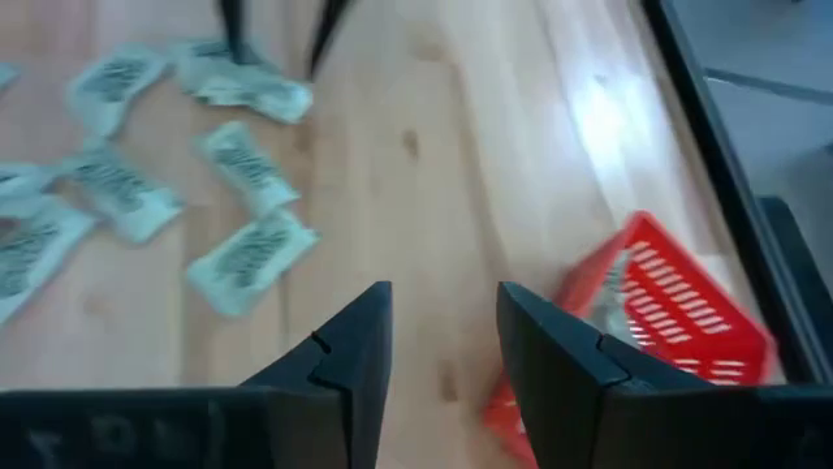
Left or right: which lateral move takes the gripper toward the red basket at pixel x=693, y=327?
Right
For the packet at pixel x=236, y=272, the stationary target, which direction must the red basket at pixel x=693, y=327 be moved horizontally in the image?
Left
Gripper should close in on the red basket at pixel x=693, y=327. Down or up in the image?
Down
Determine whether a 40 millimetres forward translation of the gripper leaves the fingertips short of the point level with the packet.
Yep
